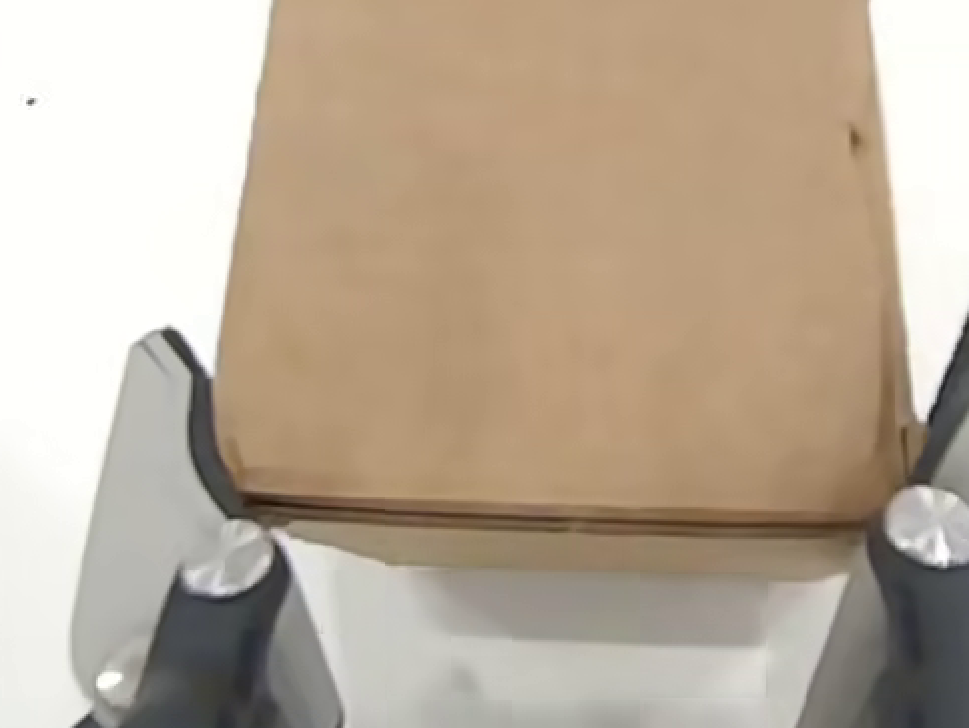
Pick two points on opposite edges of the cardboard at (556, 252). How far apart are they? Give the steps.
Actual size ≈ 7.8 cm
Edge pixels: (232, 269), (891, 235)
Apparent size = √((891 - 232)² + (269 - 235)²) = 660 px
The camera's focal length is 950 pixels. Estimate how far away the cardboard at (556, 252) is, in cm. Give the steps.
Depth = focal length × actual size / apparent size = 950 × 7.8 / 660 = 11.2 cm
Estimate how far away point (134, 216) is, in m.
0.219
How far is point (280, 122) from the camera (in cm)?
11.9
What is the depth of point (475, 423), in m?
0.104
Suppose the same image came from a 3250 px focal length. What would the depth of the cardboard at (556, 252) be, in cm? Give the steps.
Depth = focal length × actual size / apparent size = 3250 × 7.8 / 660 = 38.4 cm
